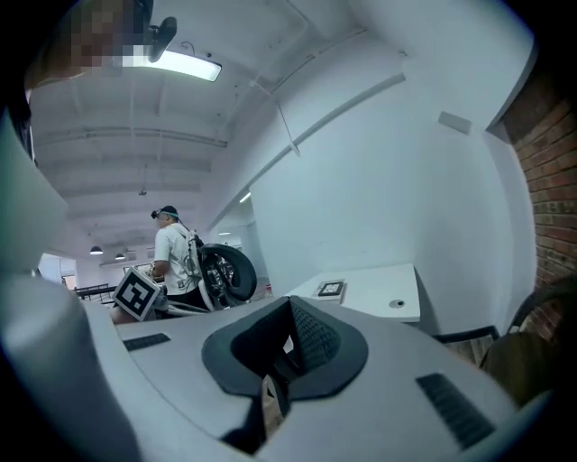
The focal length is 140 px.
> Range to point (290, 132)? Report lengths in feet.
4.5 ft
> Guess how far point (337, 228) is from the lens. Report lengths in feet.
3.8 ft
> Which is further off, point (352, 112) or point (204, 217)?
point (204, 217)
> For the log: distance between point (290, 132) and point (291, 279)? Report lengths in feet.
5.8 ft
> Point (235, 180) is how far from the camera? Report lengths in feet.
7.5 ft
